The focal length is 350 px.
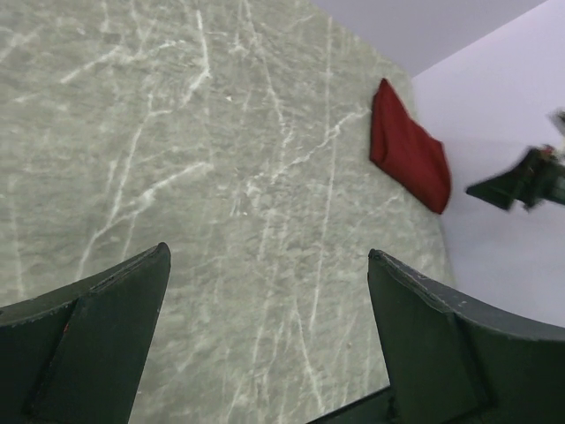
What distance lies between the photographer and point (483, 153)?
794 mm

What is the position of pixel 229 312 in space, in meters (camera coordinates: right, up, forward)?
(-0.057, -0.107, 0.379)

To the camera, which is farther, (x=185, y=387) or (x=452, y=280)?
(x=452, y=280)

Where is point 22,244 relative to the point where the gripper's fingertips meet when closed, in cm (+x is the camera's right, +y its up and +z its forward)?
(-19.9, -0.6, 12.1)

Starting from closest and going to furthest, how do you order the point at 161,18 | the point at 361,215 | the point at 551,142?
the point at 161,18 < the point at 361,215 < the point at 551,142

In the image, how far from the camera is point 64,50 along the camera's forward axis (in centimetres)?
33.0

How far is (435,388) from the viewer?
0.274 ft

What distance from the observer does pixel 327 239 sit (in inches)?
20.56

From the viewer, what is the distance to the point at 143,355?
0.123m

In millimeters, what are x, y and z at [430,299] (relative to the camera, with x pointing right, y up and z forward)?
(39, -22, 90)

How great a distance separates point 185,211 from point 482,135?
2.414 ft

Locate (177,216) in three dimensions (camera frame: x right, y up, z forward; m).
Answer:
(-0.110, -0.003, 0.366)

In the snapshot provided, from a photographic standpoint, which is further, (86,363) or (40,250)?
(40,250)

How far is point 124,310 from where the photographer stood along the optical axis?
0.351ft

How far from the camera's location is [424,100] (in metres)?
0.914

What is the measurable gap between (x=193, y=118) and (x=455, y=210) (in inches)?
26.79

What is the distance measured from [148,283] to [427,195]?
28.85 inches

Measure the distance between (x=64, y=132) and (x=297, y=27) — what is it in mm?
459

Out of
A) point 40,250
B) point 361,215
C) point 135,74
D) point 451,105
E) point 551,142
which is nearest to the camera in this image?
point 40,250

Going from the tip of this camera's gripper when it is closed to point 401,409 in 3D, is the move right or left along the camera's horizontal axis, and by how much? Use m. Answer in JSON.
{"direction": "right", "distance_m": 0.043}

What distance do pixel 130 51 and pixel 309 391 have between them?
44.9cm

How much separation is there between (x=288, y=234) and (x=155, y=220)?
0.599ft

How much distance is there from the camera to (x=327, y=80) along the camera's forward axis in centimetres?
63.8

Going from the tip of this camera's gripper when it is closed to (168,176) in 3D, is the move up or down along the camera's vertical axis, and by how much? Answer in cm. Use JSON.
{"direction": "up", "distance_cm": 5.9}

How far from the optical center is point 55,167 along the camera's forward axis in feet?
0.982

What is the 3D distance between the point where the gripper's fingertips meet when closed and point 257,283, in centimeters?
27.3
